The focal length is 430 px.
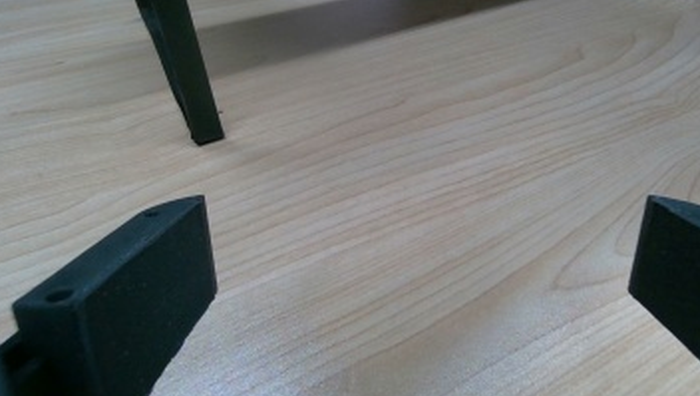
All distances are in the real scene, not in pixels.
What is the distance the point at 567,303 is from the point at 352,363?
0.302 ft

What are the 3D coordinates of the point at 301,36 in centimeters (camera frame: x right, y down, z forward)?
(-4.3, -14.4, 38.5)

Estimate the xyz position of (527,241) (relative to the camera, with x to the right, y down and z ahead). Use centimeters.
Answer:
(8.5, 2.1, 20.1)

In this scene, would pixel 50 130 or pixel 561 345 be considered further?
pixel 50 130

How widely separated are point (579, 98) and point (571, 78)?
3.0 cm

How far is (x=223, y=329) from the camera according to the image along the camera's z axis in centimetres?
17.7

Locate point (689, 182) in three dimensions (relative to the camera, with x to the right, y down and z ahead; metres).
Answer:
(0.187, -0.009, 0.224)

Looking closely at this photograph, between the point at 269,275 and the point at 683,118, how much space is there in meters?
0.28

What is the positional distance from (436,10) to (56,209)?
0.36m

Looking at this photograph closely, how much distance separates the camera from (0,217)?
23.3 cm

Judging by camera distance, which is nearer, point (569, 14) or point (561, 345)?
point (561, 345)

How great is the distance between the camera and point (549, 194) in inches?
8.81

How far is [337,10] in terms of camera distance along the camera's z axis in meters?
0.43

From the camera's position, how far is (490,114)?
0.28 m

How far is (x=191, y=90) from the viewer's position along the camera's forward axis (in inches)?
9.72

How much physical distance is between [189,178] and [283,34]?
0.20m

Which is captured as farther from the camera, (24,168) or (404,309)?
(24,168)

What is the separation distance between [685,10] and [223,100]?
0.44 metres

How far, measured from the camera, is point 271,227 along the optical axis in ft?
0.71

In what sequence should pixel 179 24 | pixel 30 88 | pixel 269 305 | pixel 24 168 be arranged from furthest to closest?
pixel 30 88 → pixel 24 168 → pixel 179 24 → pixel 269 305

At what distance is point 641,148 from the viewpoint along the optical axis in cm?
24.7

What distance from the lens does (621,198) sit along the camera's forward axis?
21.8cm

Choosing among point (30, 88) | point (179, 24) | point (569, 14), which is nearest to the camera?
point (179, 24)
